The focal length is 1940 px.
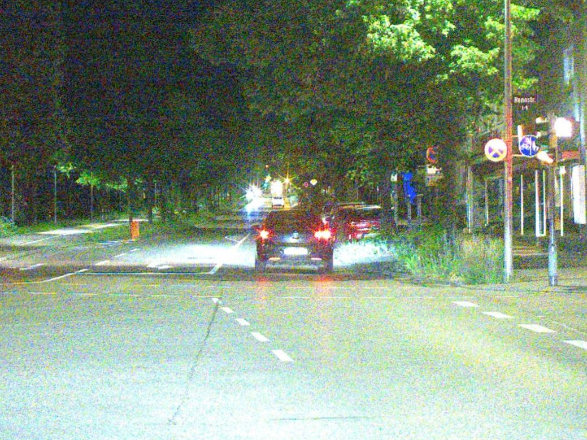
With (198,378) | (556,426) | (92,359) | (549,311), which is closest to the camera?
(556,426)

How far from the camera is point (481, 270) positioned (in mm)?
36916

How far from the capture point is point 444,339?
22403mm

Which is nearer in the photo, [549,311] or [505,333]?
[505,333]

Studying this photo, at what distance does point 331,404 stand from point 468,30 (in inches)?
1021

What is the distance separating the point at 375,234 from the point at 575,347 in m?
41.0

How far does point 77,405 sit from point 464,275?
24.4m

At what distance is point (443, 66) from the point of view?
39.9 m

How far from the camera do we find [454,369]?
18243 mm

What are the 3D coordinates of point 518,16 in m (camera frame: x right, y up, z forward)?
(4.56, 4.10, 39.48)

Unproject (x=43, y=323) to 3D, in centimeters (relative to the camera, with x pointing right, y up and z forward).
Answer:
(-316, -130, 2436)

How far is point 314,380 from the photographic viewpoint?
1673 centimetres

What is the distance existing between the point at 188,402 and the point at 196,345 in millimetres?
6214

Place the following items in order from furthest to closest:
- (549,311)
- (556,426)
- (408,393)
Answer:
1. (549,311)
2. (408,393)
3. (556,426)

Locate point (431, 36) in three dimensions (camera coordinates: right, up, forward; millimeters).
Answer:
(2771, 3647, 38941)

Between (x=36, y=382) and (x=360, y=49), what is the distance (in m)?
27.1

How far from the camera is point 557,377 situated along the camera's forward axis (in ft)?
57.6

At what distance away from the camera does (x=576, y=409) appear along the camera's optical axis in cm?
1470

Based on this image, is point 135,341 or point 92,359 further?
point 135,341

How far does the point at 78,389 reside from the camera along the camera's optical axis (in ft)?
51.8

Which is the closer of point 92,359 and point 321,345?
point 92,359

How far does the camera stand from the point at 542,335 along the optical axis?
23284 millimetres

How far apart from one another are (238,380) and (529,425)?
3.89 m
